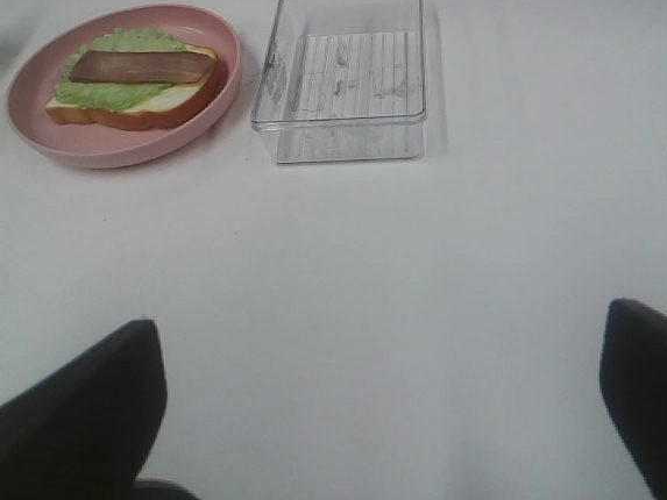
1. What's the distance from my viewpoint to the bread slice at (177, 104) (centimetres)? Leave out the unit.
48.7
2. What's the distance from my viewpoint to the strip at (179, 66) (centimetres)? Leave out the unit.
51.0
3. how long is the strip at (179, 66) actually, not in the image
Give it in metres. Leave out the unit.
0.122
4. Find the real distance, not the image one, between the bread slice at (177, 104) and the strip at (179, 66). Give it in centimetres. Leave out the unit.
4.3
